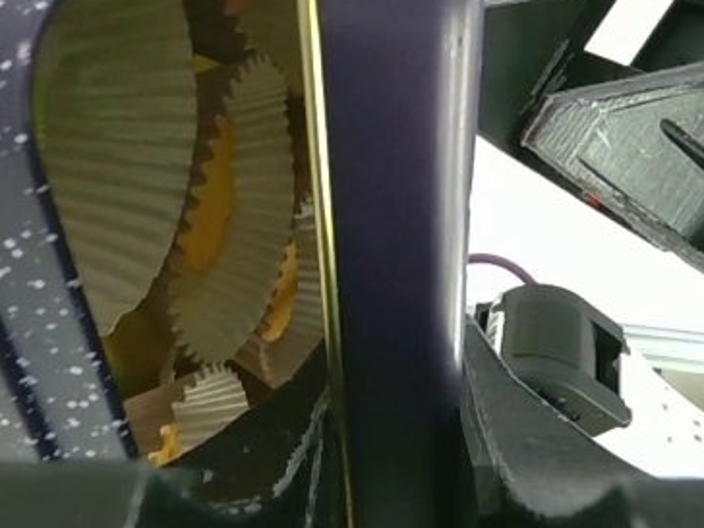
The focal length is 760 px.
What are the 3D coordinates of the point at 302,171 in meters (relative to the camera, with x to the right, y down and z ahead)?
(-0.014, -0.028, 0.226)

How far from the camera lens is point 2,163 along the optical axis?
0.244 feet

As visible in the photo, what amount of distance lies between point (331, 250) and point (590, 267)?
72.2 cm

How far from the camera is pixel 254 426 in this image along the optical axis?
93 mm

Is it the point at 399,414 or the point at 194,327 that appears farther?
the point at 194,327

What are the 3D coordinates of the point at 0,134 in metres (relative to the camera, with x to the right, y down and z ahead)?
(-0.033, -0.012, 0.073)

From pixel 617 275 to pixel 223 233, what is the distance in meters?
0.630

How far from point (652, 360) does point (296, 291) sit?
0.618m

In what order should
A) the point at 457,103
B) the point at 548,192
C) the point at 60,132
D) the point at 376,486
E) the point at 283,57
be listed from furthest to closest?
the point at 548,192 > the point at 283,57 > the point at 60,132 > the point at 376,486 > the point at 457,103

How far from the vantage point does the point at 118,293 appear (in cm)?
14.0

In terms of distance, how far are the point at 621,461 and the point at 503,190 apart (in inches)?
25.96

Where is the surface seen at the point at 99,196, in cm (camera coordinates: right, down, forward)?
(-4.7, -1.3, 14.5)

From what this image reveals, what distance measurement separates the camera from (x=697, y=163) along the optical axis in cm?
18.9

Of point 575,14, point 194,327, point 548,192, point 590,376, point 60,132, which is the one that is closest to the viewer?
point 60,132

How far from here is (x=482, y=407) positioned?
0.096m

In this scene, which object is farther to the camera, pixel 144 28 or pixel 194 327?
pixel 194 327

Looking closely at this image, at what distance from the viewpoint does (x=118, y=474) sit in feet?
0.118

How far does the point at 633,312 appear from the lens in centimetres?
77.9

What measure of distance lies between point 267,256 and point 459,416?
0.124 m

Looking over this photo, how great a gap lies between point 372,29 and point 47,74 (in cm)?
9.9

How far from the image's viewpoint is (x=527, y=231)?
74.6 cm

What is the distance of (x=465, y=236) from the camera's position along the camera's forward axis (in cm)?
7.9

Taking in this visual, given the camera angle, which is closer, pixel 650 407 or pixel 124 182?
pixel 124 182
